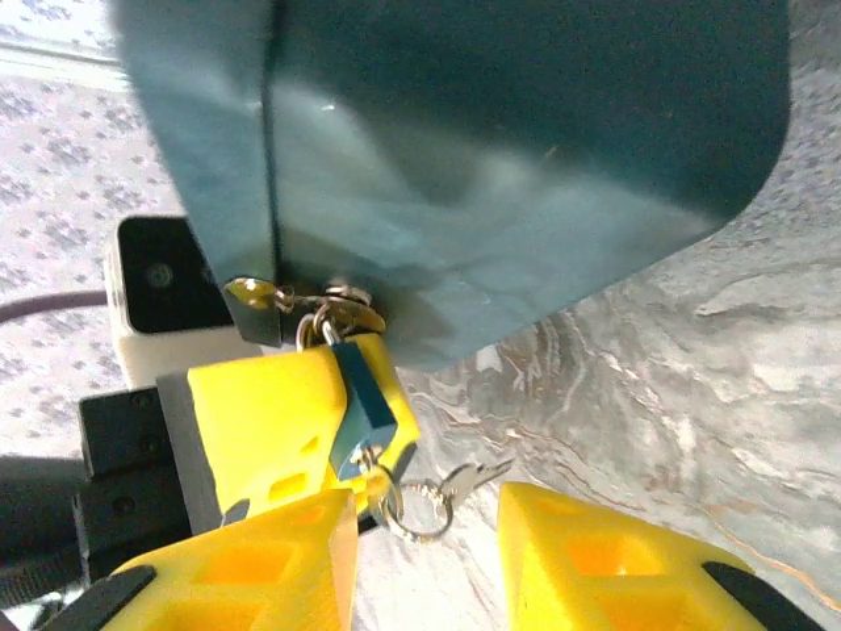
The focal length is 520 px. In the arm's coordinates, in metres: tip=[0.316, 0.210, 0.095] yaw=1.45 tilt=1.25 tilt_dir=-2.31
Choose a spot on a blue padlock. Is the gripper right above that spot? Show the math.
Blue padlock: pixel (362, 398)
Where the gripper would land: (737, 473)
Gap right in the image ≈ -0.021 m
Gap up in the image ≈ 0.020 m
Image right, in the arm's axes = (cos(yaw), sin(yaw)) = (cos(1.45), sin(1.45)) = (0.121, 0.993)
Image up, in the arm's axes = (-sin(yaw), cos(yaw)) = (-0.993, 0.121)
Move = gap right × image right + gap up × image up = -0.021 × (0.121, 0.993) + 0.020 × (-0.993, 0.121) = (-0.022, -0.018) m
New position = tip + move = (0.316, 0.210) + (-0.022, -0.018) = (0.294, 0.192) m
Length of the move = √((-0.022)² + (-0.018)²) = 0.028 m
Lined up (within 0.02 m)? 0.028 ≥ 0.02, so no
